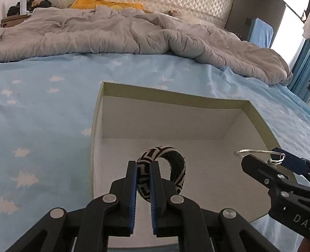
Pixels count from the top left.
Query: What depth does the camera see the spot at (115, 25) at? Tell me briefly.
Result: It's roughly 565 mm from the lens.
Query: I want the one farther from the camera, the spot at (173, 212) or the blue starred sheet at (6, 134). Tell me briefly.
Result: The blue starred sheet at (6, 134), by depth.
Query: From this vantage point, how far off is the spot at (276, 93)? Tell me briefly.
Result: It's about 642 mm away.
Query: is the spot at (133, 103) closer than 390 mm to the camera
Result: yes
